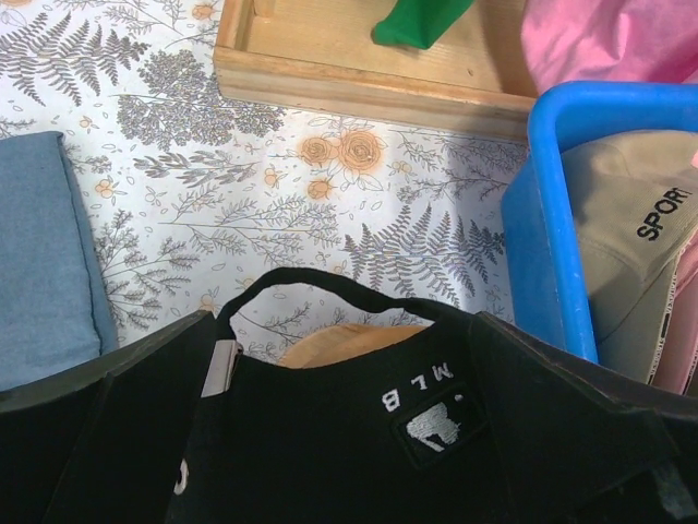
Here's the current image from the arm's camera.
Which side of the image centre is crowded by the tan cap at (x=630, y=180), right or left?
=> right
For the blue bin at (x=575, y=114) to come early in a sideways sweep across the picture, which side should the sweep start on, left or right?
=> right
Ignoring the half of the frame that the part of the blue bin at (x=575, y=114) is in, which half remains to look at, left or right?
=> left
